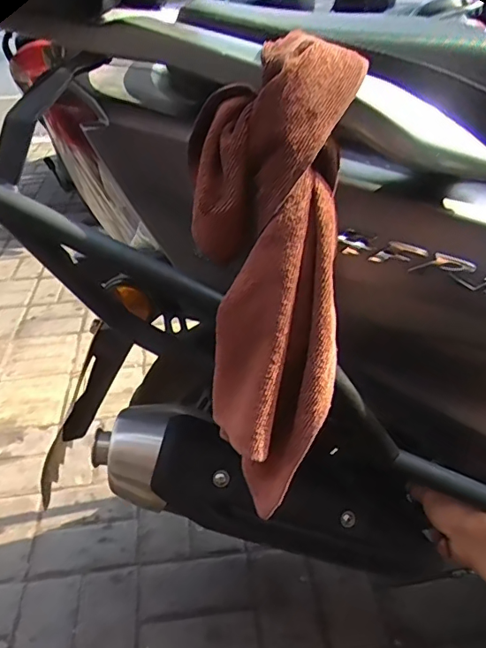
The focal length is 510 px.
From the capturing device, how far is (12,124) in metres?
0.385

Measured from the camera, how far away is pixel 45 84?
39.1 cm

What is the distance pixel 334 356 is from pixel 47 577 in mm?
820

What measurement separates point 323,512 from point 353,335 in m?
0.239

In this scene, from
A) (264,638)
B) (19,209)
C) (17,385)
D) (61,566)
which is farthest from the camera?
(17,385)

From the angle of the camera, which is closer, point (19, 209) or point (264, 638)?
point (19, 209)

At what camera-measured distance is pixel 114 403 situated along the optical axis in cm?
134.4

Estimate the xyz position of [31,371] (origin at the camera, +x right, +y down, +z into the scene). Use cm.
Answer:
(-60.8, 13.6, 145.2)

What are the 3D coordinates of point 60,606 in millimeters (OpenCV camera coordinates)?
(-313, 485, 866)

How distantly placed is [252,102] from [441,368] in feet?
0.927

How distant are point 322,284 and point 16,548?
915 millimetres

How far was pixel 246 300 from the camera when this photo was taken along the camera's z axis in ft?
1.190

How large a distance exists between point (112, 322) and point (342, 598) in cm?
69.4

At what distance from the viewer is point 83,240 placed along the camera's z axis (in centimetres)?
38.7

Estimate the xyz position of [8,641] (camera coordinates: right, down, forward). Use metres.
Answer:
(-0.384, 0.520, 0.827)

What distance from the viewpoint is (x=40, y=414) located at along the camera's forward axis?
1295mm

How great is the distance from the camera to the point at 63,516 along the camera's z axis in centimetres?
102.4

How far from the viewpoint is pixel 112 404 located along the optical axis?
134.1 centimetres

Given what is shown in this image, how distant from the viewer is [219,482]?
552 millimetres

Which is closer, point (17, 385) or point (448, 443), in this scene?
point (448, 443)

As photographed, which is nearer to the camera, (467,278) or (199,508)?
(467,278)

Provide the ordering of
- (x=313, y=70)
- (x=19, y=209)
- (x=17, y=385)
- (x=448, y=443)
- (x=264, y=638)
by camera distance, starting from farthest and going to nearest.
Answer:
1. (x=17, y=385)
2. (x=264, y=638)
3. (x=448, y=443)
4. (x=19, y=209)
5. (x=313, y=70)

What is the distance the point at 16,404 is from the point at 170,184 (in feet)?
3.605
